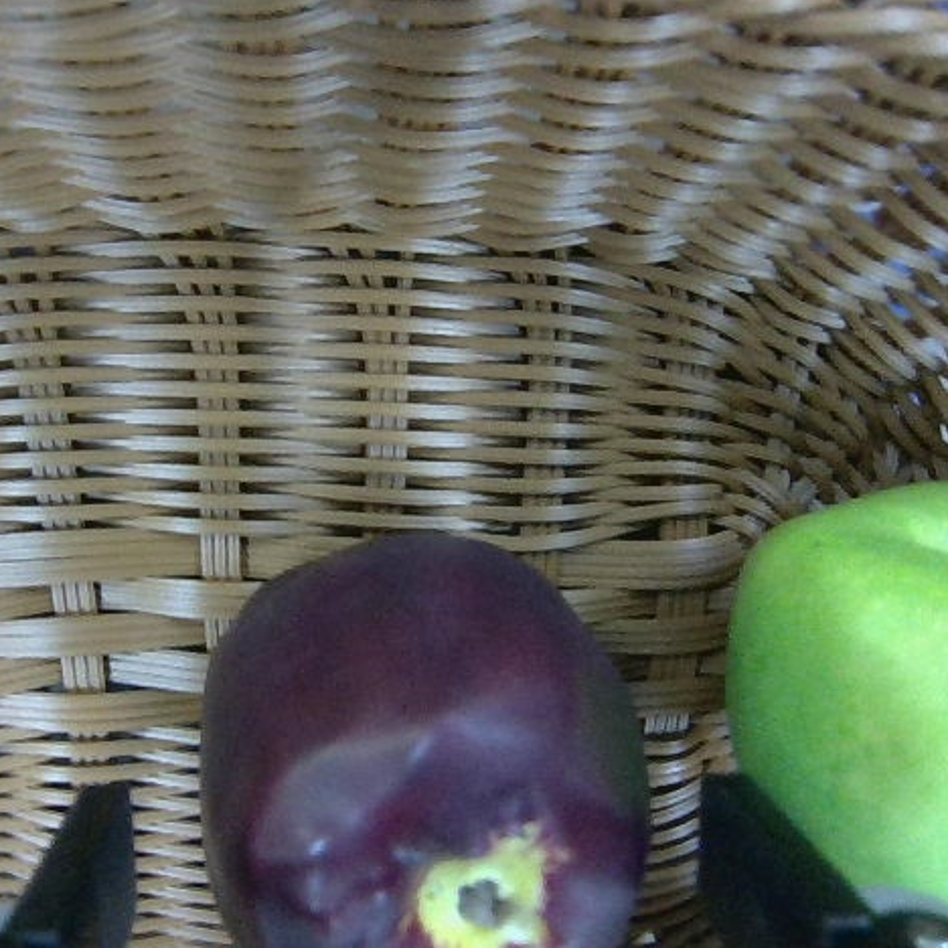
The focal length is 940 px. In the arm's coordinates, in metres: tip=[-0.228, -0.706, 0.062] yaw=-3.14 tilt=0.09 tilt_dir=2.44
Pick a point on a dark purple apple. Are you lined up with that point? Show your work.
Dark purple apple: pixel (418, 746)
Spot straight below the gripper: (411, 807)
Gap right in the picture ≈ -0.003 m
Gap up in the picture ≈ 0.025 m
Picture right, in the arm's axes = (cos(yaw), sin(yaw)) = (cos(-3.14), sin(-3.14)) = (-1.000, -0.002)
Picture up, in the arm's axes = (-sin(yaw), cos(yaw)) = (0.002, -1.000)
Move = gap right × picture right + gap up × picture up = -0.003 × (-1.000, -0.002) + 0.025 × (0.002, -1.000) = (0.003, -0.025) m
New position = tip + move = (-0.228, -0.706) + (0.003, -0.025) = (-0.225, -0.731) m
Distance to move = √(0.003² + (-0.025)²) = 0.025 m
Lined up (within 0.02 m)? 0.025 ≥ 0.02, so no
